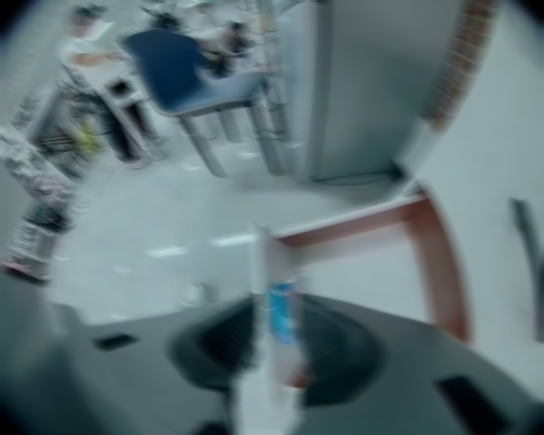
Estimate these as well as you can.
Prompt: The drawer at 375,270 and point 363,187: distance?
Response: 55.4 cm

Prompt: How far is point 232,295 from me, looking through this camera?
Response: Depth: 52.1 cm.

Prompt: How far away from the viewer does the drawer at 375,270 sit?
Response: I'd estimate 24.2 cm.

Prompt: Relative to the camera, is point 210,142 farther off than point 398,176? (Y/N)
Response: Y

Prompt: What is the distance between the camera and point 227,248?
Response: 61.7 cm or so.

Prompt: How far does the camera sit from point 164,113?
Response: I'd say 45.5 cm.

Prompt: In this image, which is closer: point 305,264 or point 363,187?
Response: point 305,264

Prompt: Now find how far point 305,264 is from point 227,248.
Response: 40.4 cm or so.

